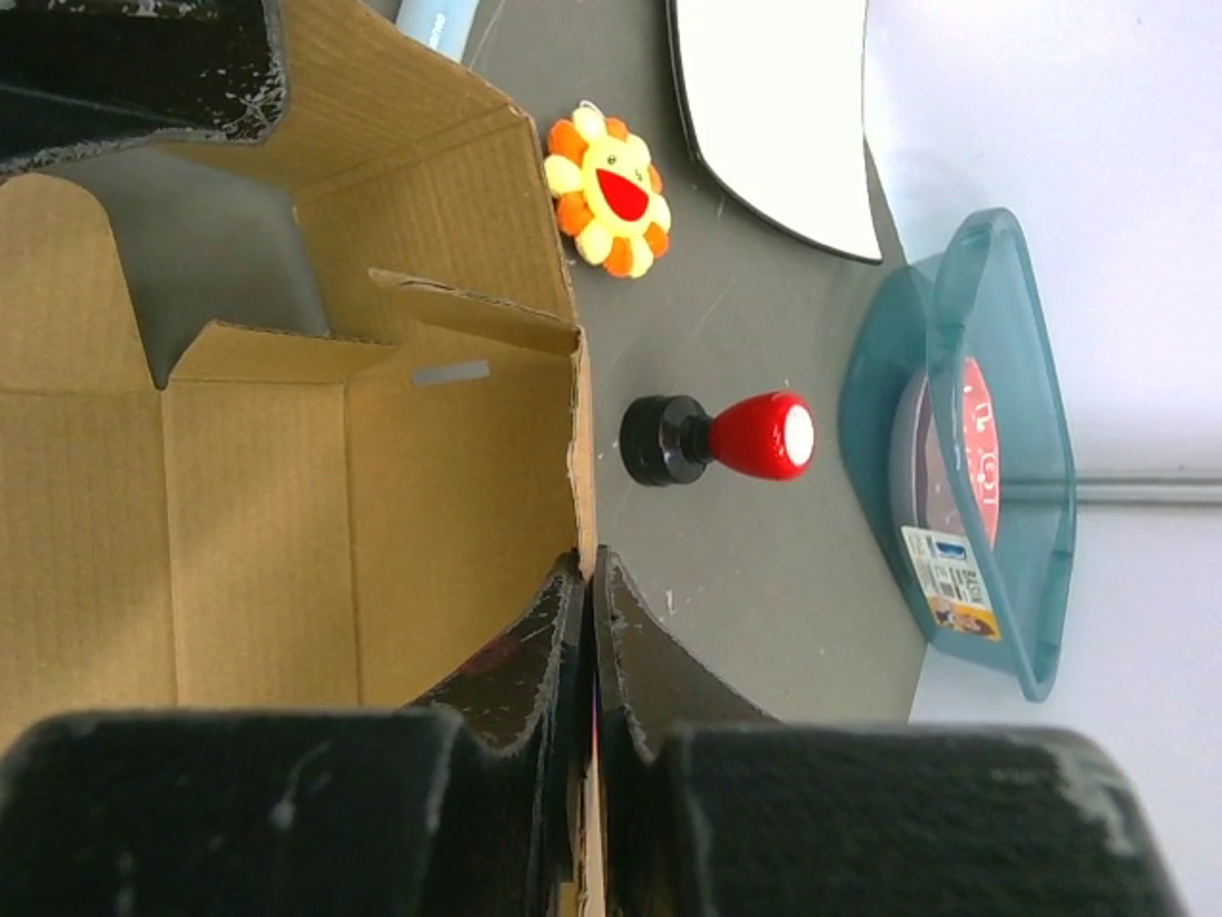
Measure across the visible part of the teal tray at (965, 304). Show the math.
True size ≈ 31.6 cm
Opposite edges: (918, 264), (1001, 670)
Size in the image = sqrt((1001 - 918)^2 + (670 - 264)^2) = 414 px
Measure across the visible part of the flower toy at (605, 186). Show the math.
True size ≈ 7.1 cm
Opposite edges: (582, 103), (630, 276)
Size in the image = sqrt((630 - 582)^2 + (276 - 103)^2) = 180 px
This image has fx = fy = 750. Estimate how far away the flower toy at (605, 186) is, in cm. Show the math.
Depth = focal length * true size / size in the image = 750 * 7.1 / 180 = 29.6 cm
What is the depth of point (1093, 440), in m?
0.689
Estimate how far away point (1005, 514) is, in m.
0.723
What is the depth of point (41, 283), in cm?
16.8
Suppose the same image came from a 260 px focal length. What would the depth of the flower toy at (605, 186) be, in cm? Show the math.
Depth = focal length * true size / size in the image = 260 * 7.1 / 180 = 10.3 cm
